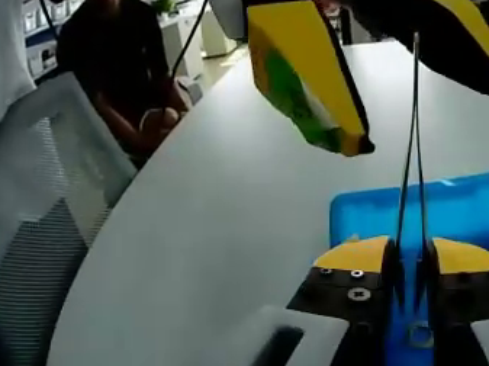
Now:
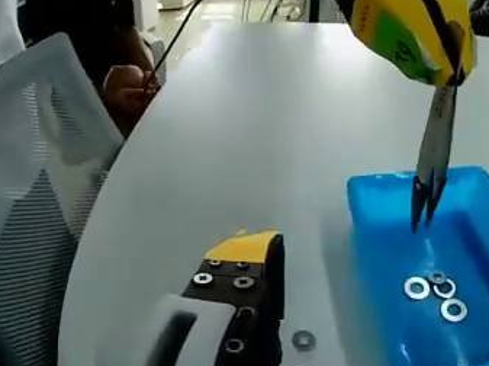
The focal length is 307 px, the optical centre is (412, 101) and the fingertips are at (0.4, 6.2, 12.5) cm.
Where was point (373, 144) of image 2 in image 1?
[403, 155]
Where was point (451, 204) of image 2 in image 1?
[479, 214]
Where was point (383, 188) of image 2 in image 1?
[380, 203]
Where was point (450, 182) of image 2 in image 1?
[469, 191]
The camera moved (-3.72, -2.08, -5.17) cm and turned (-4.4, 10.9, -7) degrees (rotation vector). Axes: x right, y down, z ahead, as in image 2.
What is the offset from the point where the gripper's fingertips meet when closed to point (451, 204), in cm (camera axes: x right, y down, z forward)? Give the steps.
Match in image 1: (479, 214)
Lens distortion: small
Without the rotation = (479, 214) rotated by (4.4, -10.9, 7) degrees = (407, 190)
Parallax in x = 407 - 451 = -44 px
Pixels from centre = 407 - 412 = -5 px
Depth = (focal length × move right - pixels from centre × move ahead) / parallax = (307 × (-3.72) - (-5) × (-5.17)) / (-44) = (-1142.04 - 25.85) / (-44) = -1167.89 / (-44) = 26.5 cm
Right of the camera ≈ 3.6 cm
Down from the camera ≈ 9.3 cm
Offset = (right, down, depth) - fingertips = (3.6, 9.3, 26.5) - (0.4, 6.2, 12.5) = (3.2, 3.1, 14.0) cm
If I closed now, would that point be between the fingertips? no
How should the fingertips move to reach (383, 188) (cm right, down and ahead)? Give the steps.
Match in image 1: (380, 203)
Lens distortion: small
Without the rotation = (380, 203) rotated by (4.4, -10.9, 7) degrees = (309, 173)
Parallax in x = 309 - 383 = -74 px
Pixels from centre = 309 - 412 = -103 px
Depth = (focal length × move right - pixels from centre × move ahead) / parallax = (307 × (-3.72) - (-103) × (-5.17)) / (-74) = (-1142.04 - 532.51) / (-74) = -1674.55 / (-74) = 22.6 cm
Right of the camera ≈ -2.2 cm
Down from the camera ≈ 6.6 cm
Offset = (right, down, depth) - fingertips = (-2.2, 6.6, 22.6) - (0.4, 6.2, 12.5) = (-2.6, 0.4, 10.1) cm
If I closed now, would that point be between the fingertips? no
